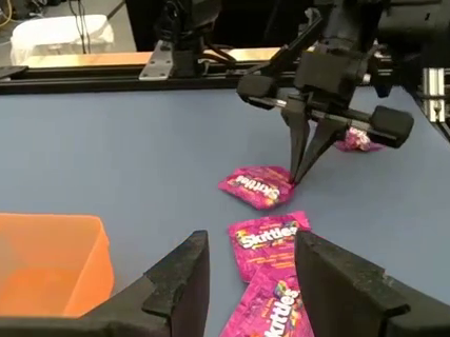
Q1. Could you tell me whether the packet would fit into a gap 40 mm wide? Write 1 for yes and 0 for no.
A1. 0

